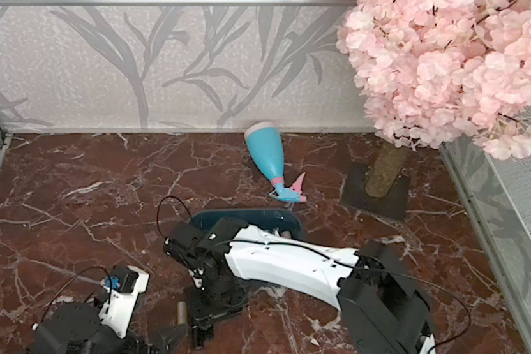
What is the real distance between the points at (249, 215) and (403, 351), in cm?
56.3
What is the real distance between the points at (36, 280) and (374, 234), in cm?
73.2
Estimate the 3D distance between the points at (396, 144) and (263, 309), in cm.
40.8
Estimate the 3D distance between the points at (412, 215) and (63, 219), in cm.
79.2
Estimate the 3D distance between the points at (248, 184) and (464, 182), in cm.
55.7
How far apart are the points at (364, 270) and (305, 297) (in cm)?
39.8
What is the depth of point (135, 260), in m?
0.996
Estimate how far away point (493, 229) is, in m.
1.094
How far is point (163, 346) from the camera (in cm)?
64.1
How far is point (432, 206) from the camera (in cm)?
109.2
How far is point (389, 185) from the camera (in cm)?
106.2
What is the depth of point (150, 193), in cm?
111.2
